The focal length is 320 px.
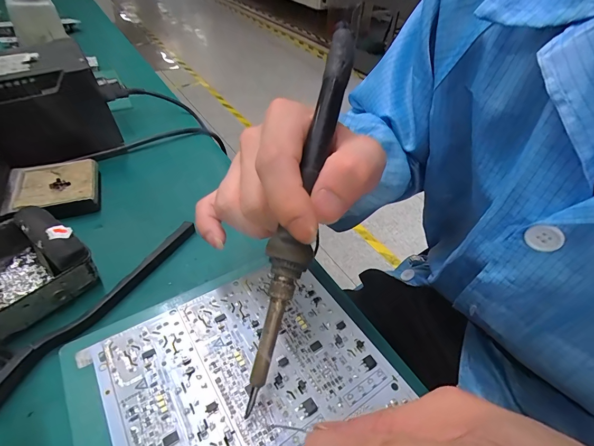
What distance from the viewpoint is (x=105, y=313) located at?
21.9cm

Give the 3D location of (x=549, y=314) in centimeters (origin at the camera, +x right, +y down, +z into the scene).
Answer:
(17.7, 6.4, 22.7)

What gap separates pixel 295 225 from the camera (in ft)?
0.485

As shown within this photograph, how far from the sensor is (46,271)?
0.239 metres

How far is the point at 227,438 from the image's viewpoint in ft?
0.501

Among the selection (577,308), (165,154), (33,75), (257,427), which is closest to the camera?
(257,427)

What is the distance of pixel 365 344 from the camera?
0.631 feet

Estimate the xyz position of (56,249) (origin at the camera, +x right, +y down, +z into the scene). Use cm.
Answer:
(-16.2, 1.8, 21.8)

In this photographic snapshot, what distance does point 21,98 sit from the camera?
11.44 inches

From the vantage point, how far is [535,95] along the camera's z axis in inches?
8.22

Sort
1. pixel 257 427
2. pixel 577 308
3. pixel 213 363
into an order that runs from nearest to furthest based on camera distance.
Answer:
pixel 257 427 < pixel 213 363 < pixel 577 308

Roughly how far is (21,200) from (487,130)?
381mm

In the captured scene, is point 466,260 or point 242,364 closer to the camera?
point 242,364

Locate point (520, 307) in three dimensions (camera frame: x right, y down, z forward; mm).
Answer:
(165, 63, 239)

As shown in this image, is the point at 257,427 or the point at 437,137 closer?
the point at 257,427

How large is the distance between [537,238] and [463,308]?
110 mm

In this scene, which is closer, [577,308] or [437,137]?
[577,308]

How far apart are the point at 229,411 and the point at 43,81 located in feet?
1.076

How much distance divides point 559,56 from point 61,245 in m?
0.319

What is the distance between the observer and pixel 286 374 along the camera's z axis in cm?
17.6

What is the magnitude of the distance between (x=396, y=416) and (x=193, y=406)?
0.322 feet

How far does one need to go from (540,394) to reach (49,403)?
0.399 meters

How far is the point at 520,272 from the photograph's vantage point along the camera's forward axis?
0.225 metres
